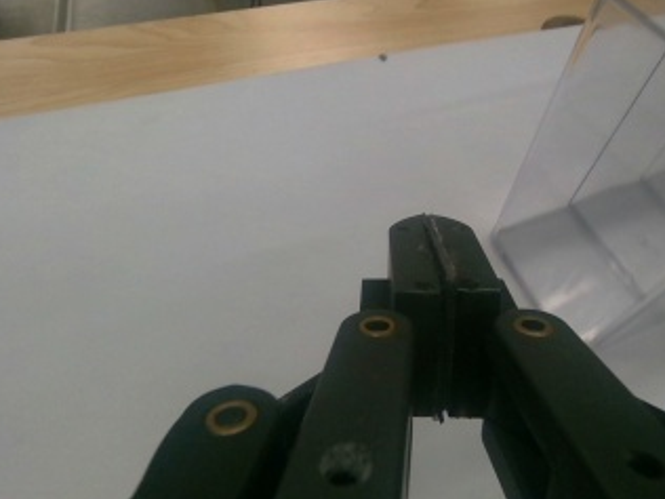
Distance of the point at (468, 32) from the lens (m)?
Roughly 0.300 m from the viewpoint.

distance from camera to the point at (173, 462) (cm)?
Maybe 5.3 cm.

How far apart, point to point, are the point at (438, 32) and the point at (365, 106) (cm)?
~11.6 cm

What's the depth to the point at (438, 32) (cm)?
29.9 cm, roughly.

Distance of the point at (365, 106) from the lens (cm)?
Estimated at 22.8 cm.

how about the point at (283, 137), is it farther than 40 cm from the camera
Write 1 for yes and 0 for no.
0

